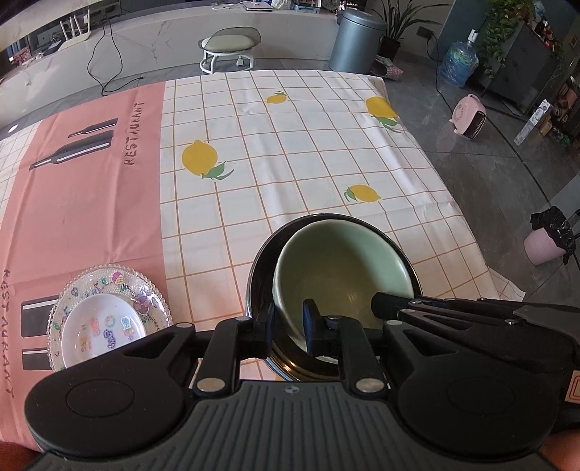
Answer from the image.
Q: Guess how far the spot at (508, 172) is from the lens.
A: 116.7cm.
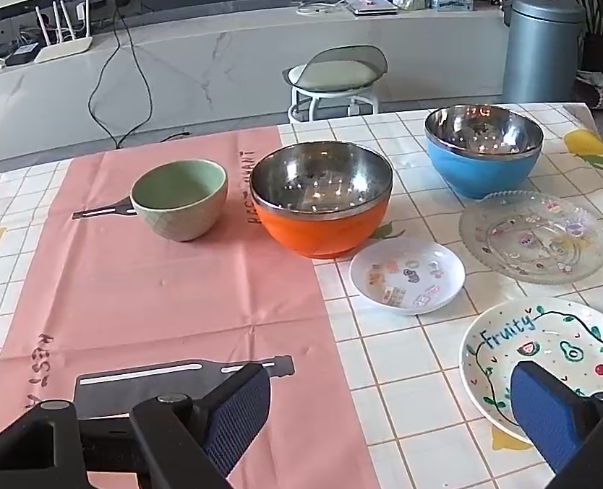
Q: Guess how far the spot at (452, 250) is from the lens.
A: 47.5cm.
